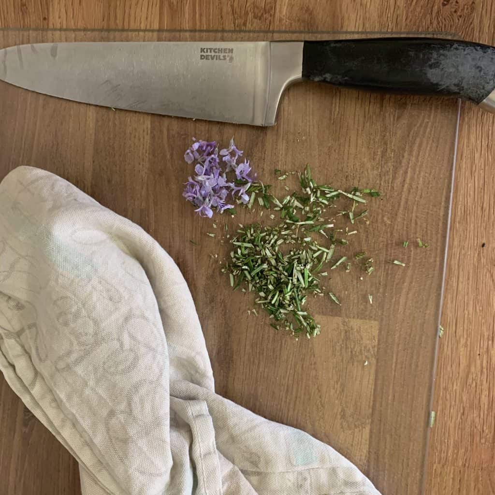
Can u tell how long the brand logo on blade is
I need it in centimetres.
2.0 cm
Does a 3.2 cm opening suffice to grasp the purple flower cluster across its width?
[A] No
[B] Yes
[A]
Where along the depth axis is the purple flower cluster, counting from the camera?
[A] 176.6 cm
[B] 84.7 cm
[C] 40.6 cm
[D] 368.3 cm
[C]
